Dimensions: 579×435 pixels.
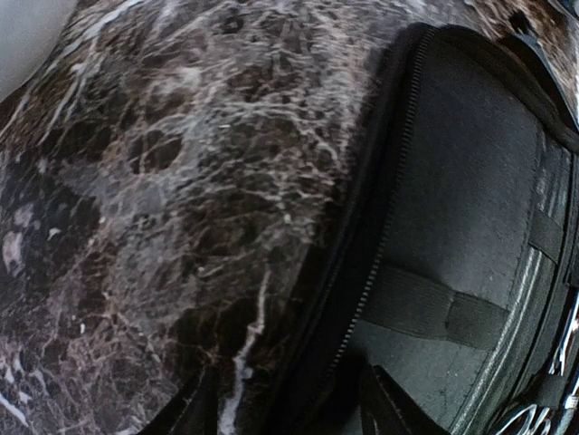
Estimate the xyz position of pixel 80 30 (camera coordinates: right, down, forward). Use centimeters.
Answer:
(-8.2, -7.7, 9.2)

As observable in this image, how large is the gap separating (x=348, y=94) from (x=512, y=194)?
8.3 cm

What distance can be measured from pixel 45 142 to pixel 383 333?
0.139 metres

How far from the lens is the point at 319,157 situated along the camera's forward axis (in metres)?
0.104

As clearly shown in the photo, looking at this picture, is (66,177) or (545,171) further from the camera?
(545,171)

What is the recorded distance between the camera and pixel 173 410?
6.5cm

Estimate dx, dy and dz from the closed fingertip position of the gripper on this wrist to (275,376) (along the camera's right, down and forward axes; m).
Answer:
(-0.005, 0.001, 0.007)

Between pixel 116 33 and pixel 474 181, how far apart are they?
151 millimetres

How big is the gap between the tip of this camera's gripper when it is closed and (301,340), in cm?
1.5

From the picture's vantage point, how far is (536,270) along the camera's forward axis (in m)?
0.110

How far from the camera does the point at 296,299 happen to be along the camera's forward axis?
0.333 ft

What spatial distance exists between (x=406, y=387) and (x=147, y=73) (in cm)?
14.9

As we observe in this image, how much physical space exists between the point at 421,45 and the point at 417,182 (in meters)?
0.052

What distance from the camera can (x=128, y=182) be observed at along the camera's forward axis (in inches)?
3.72

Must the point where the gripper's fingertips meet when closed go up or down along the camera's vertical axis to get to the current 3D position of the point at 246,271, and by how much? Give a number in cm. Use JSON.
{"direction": "up", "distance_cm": 3.7}

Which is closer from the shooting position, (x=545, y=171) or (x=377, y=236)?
(x=377, y=236)

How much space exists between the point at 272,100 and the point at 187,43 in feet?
0.130

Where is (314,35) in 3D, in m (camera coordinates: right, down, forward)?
(0.012, -0.070, 0.105)

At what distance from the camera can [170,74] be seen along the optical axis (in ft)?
0.318

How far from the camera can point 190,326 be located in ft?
0.316

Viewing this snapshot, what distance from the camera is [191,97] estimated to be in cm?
9.8

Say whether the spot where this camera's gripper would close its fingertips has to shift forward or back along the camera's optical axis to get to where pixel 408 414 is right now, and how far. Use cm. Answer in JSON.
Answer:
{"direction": "back", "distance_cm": 3.1}

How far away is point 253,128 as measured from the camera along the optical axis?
3.97 inches

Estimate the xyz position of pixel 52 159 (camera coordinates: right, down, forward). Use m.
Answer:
(-0.084, -0.021, 0.090)
